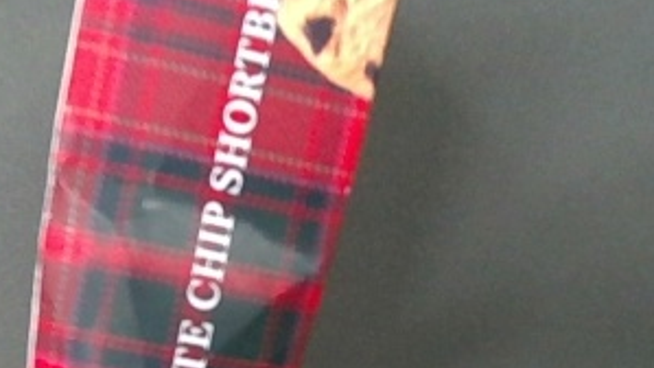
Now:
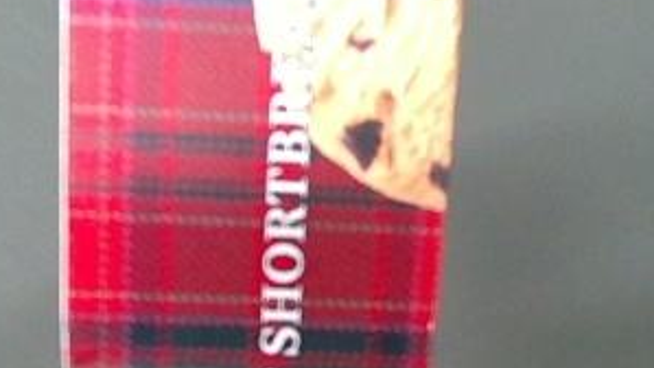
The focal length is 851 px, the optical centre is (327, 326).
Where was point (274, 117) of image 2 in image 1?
moved
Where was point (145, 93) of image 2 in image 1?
moved
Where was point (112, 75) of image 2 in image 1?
moved
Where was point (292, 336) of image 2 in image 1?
moved
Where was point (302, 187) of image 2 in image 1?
moved
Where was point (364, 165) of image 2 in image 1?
moved
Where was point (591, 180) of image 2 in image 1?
out of view
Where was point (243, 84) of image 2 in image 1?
moved
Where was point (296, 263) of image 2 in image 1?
moved
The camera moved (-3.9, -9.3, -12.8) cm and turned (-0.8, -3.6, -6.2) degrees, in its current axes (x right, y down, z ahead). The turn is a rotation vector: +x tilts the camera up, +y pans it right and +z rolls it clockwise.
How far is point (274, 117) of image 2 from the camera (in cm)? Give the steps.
Match in image 1: it moved, so can't triangulate
Estimated depth: about 8.1 cm
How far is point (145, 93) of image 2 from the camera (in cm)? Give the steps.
Match in image 1: it moved, so can't triangulate
Estimated depth: about 8.0 cm
